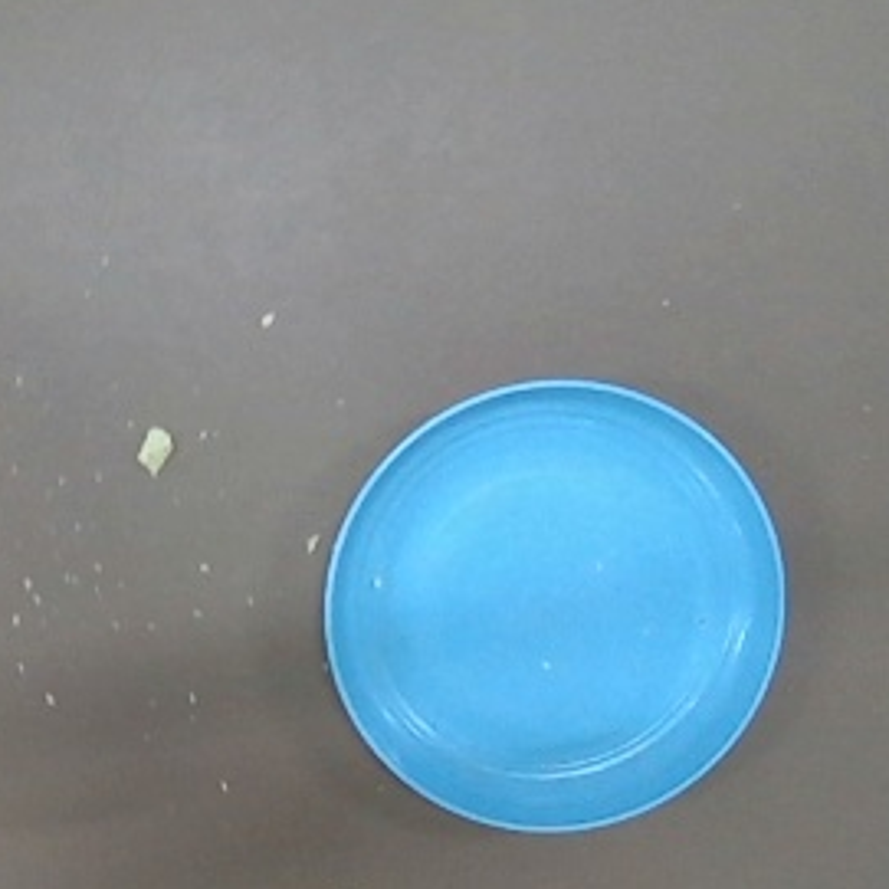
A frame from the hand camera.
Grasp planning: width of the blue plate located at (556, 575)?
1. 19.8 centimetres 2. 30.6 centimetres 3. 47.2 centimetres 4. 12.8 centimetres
1. 19.8 centimetres
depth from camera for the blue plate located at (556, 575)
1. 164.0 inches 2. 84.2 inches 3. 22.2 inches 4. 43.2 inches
3. 22.2 inches
